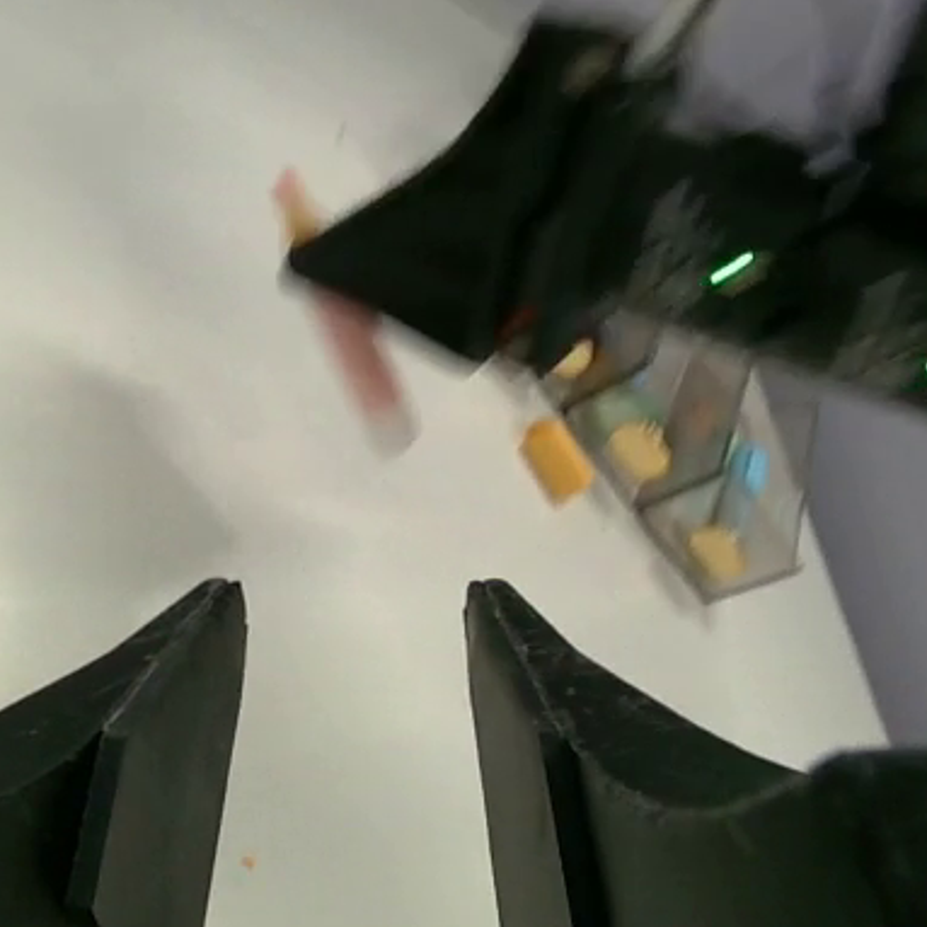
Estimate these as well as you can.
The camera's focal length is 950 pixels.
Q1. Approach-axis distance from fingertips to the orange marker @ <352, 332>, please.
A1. around 0.166m

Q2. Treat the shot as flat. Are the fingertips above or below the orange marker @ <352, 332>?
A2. below

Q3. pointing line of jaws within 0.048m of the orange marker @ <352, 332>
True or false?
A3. false

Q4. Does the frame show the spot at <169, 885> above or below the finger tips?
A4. below

